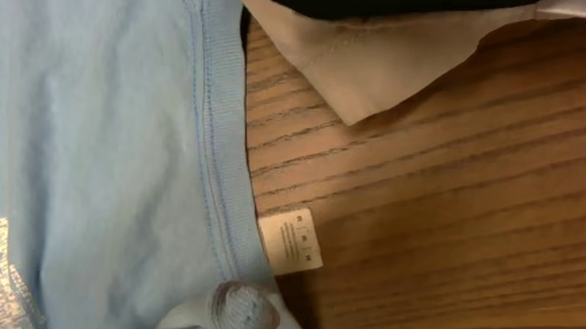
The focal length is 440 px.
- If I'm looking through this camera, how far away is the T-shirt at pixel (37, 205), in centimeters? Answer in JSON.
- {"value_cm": 22.2}
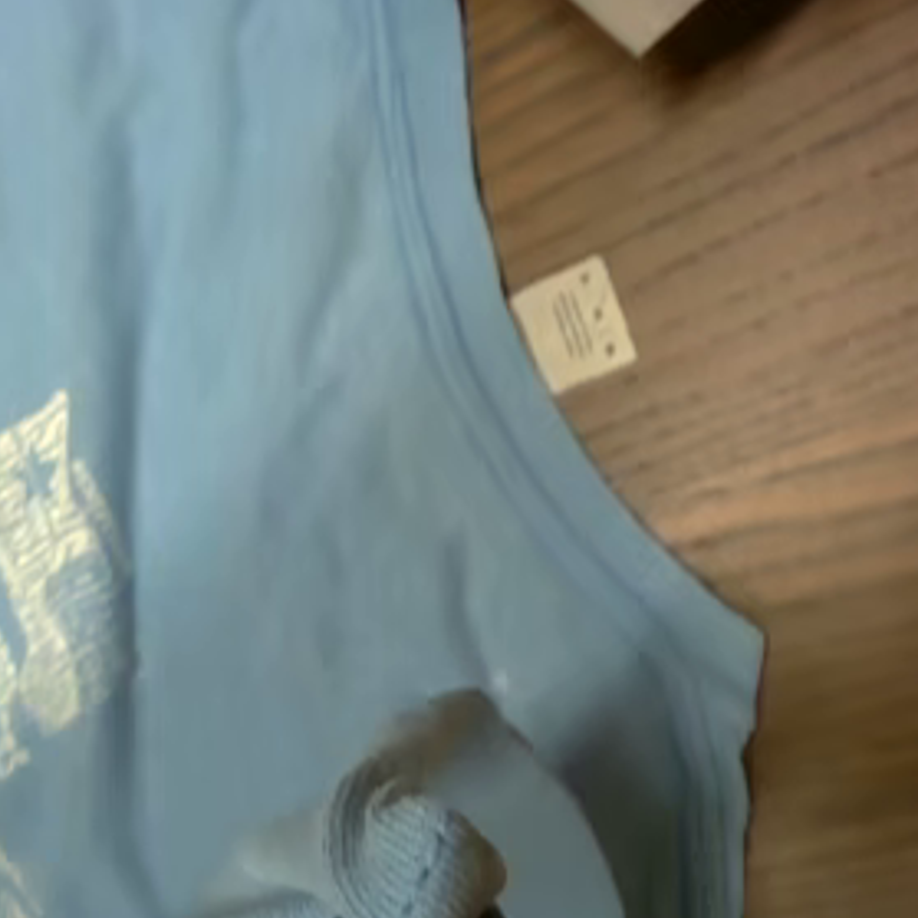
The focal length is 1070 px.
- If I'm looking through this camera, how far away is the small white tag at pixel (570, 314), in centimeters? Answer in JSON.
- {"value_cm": 24.9}
